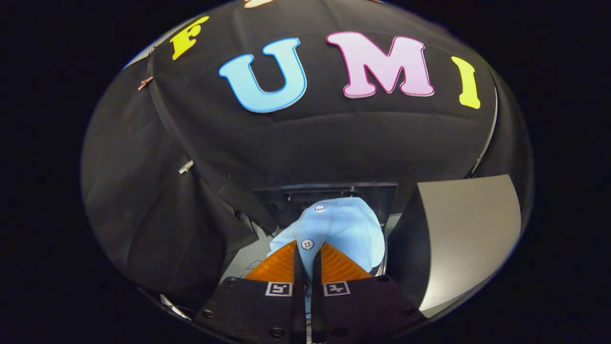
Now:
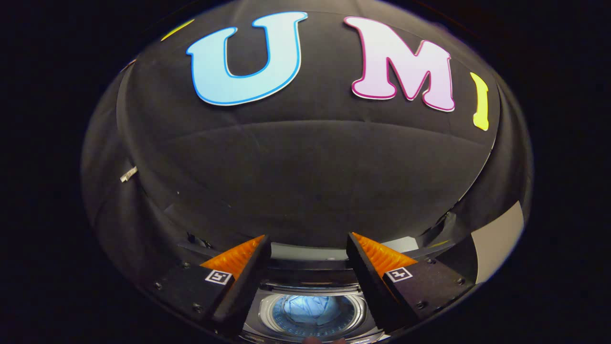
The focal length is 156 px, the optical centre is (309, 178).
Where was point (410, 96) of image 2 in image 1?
[389, 90]
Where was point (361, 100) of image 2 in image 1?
[352, 99]
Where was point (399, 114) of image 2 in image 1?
[383, 104]
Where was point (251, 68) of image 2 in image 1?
[276, 86]
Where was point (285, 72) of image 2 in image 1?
[298, 88]
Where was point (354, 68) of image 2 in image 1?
[342, 77]
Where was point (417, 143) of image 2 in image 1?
[404, 123]
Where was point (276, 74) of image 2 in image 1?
[293, 89]
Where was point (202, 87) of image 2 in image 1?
[245, 101]
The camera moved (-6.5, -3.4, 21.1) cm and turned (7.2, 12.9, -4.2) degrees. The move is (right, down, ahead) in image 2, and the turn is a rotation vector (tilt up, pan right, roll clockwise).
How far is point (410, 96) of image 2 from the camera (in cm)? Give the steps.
In image 1: (389, 90)
Lens distortion: too large to triangulate
Estimated depth: about 28.8 cm
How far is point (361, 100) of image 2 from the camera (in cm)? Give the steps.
In image 1: (352, 99)
Lens distortion: too large to triangulate
Estimated depth: about 31.3 cm
